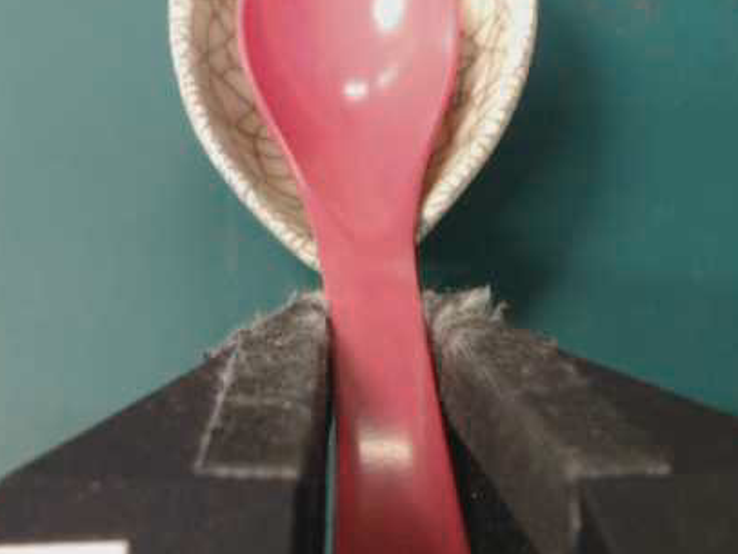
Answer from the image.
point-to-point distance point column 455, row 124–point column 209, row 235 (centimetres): 5
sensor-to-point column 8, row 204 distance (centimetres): 21
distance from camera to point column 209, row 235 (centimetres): 21
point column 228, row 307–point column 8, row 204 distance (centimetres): 5
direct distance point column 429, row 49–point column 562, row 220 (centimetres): 4
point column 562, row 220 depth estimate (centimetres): 21
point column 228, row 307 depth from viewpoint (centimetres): 20
